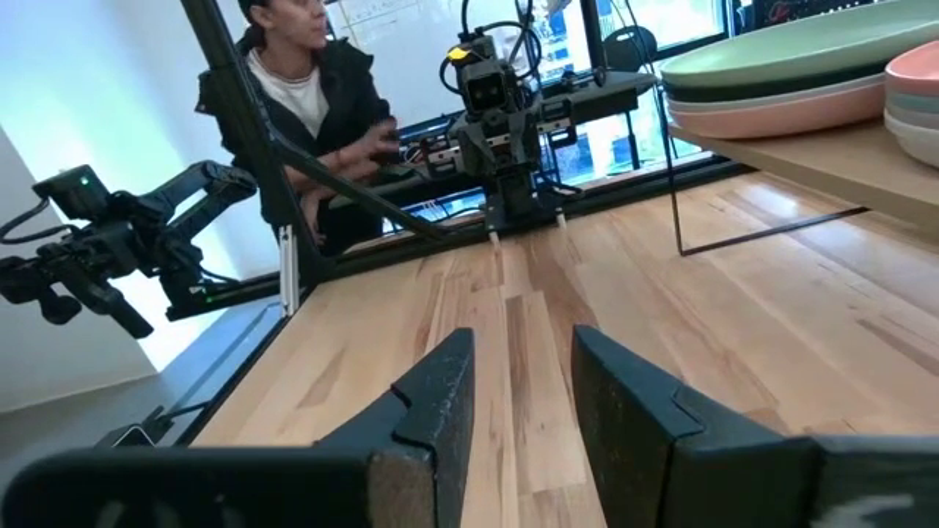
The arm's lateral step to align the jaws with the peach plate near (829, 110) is 20.2 centimeters to the right.
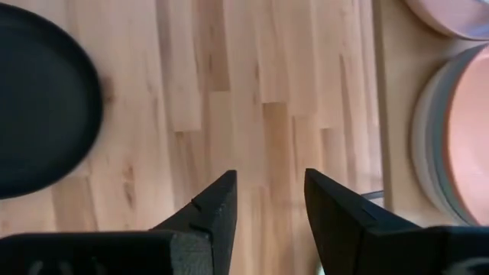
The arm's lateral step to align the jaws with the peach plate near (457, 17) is 20.4 centimeters to the right.
